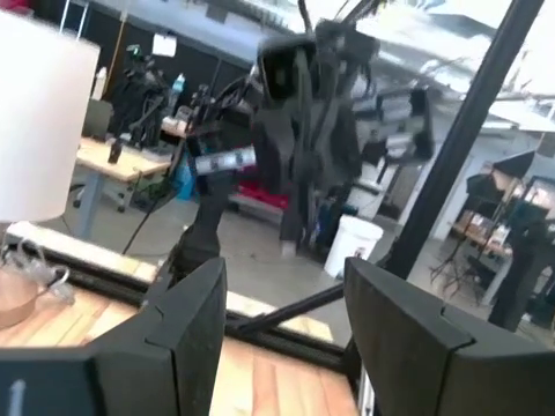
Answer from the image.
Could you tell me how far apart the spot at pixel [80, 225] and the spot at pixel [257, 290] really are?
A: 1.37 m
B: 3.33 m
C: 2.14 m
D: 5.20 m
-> A: 1.37 m
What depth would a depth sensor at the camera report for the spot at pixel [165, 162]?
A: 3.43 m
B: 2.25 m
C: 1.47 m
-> B: 2.25 m
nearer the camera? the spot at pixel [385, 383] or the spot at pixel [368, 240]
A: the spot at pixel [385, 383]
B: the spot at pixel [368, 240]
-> A: the spot at pixel [385, 383]
